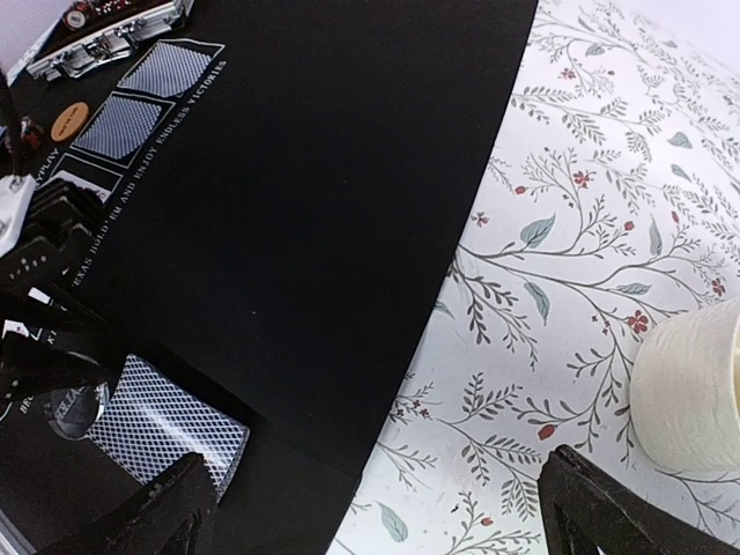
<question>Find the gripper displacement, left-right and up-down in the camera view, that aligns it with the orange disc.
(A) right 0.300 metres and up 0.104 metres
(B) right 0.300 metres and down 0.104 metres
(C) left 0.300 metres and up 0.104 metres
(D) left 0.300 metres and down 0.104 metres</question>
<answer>(C)</answer>
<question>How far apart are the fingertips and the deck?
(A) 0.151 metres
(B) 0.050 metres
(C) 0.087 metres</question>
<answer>(A)</answer>
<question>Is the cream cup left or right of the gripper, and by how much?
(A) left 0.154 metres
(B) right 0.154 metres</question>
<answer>(B)</answer>
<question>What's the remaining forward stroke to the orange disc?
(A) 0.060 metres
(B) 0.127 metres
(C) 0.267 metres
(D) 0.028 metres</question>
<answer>(C)</answer>
